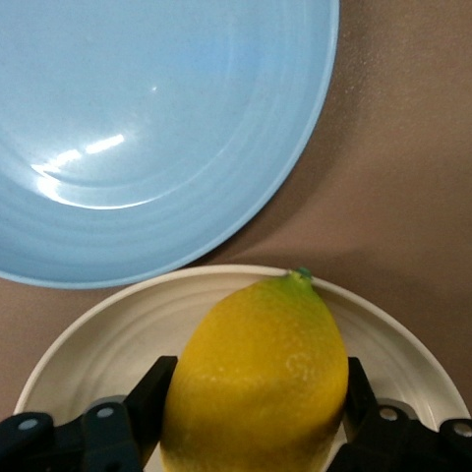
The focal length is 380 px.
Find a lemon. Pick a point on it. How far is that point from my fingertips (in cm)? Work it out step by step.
Where the fingertips would meet: at (258, 384), depth ≈ 16.4 cm
Lemon: at (256, 398), depth ≈ 10.8 cm
Ahead = object depth − fingertip depth = 10.8 − 16.4 = -5.6 cm
Right of the fingertips ≈ 0.3 cm
Down from the fingertips ≈ -1.7 cm
Distance = √(ahead² + right² + down²) = √((-5.6)² + 0.3² + (-1.7)²) = 5.9 cm
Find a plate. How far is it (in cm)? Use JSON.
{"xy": [134, 128], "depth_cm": 15.1}
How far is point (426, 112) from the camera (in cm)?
15.0
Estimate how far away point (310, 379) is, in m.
0.113
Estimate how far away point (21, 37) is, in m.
0.149
